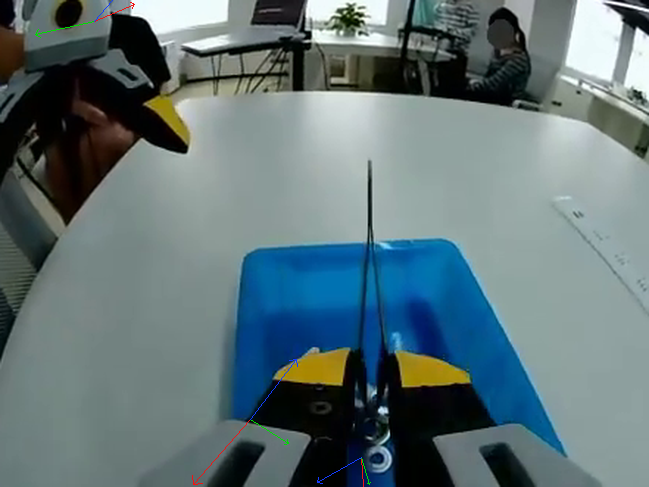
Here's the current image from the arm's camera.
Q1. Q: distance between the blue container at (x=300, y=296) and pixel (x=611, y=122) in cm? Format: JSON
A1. {"result_cm": 319.2}

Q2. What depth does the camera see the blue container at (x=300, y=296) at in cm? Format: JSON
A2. {"result_cm": 18.5}

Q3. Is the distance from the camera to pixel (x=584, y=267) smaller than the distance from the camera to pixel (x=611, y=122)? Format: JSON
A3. {"result": true}

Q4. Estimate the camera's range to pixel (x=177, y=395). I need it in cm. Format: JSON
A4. {"result_cm": 15.1}

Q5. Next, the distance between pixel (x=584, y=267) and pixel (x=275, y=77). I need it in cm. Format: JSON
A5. {"result_cm": 383.6}

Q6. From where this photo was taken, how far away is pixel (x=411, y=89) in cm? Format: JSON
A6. {"result_cm": 203.1}

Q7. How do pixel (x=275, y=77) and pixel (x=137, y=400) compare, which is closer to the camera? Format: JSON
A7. {"result": "pixel (x=137, y=400)"}

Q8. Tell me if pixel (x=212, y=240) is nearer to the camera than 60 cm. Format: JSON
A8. {"result": true}

